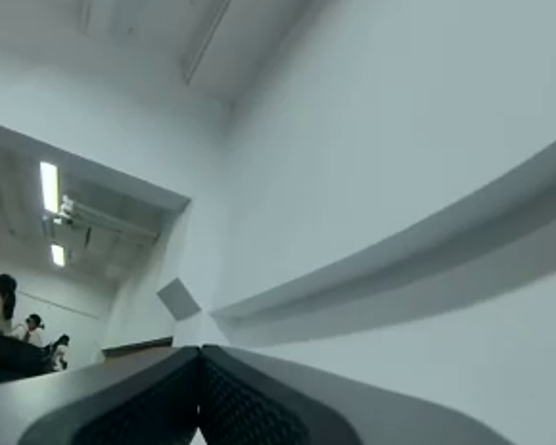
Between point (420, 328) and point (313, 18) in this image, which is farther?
point (313, 18)

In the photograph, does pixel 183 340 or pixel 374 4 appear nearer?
pixel 374 4

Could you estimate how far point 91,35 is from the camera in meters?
1.559

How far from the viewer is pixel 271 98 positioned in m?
1.520

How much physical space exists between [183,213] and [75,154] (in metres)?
0.706

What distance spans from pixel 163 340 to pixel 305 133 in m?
1.703

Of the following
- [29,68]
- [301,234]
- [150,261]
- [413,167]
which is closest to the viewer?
[413,167]

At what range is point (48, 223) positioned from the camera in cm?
324.4

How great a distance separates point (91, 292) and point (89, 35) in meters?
5.451

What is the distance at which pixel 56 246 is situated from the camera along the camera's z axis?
3.995 metres

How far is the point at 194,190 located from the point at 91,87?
983 millimetres

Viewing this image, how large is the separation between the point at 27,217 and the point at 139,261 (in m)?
2.745

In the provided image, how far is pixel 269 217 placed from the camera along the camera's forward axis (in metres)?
1.115

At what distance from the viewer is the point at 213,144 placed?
1.862 metres

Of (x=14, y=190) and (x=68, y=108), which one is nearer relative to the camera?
(x=68, y=108)

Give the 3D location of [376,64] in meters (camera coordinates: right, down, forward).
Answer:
(0.326, -0.480, 0.836)

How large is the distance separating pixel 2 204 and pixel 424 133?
6.294 metres

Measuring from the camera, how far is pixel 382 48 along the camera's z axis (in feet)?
2.722

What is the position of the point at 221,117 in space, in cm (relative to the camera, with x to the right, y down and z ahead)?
(-39.7, -77.4, 201.1)

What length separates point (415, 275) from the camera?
71.7 centimetres

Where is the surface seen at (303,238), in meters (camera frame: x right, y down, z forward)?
(0.079, 0.049, 0.893)

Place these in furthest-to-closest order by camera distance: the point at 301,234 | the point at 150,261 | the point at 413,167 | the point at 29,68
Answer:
the point at 150,261
the point at 29,68
the point at 301,234
the point at 413,167

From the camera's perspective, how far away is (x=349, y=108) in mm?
898
